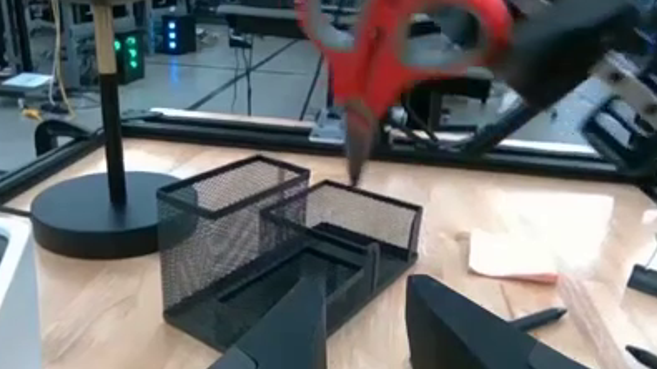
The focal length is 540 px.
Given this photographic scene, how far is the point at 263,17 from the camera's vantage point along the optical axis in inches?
52.82

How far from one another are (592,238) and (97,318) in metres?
0.472

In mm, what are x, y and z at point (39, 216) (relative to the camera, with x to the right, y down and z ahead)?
(-253, 28, 461)

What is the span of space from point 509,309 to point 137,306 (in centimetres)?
28.5

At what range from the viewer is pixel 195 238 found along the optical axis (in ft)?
1.216

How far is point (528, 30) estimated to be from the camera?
19.4 centimetres

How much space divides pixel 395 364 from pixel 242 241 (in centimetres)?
14.0

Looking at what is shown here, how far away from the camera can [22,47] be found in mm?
3984

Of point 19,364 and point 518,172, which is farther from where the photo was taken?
point 518,172

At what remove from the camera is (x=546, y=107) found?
24.1 cm

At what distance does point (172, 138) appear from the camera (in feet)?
2.527

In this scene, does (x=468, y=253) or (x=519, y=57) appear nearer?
(x=519, y=57)

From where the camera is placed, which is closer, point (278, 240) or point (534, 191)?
point (278, 240)

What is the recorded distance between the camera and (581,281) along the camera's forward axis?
1.549 feet

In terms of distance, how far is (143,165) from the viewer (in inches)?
26.32

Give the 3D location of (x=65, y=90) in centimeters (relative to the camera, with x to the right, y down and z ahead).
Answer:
(-185.5, -66.2, 374.4)

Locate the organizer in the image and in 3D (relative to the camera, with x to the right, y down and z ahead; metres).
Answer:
(273, 233), at (-0.044, 0.039, 0.425)

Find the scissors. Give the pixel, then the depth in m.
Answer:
[400, 9], 0.171 m

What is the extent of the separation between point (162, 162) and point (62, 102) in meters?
3.556
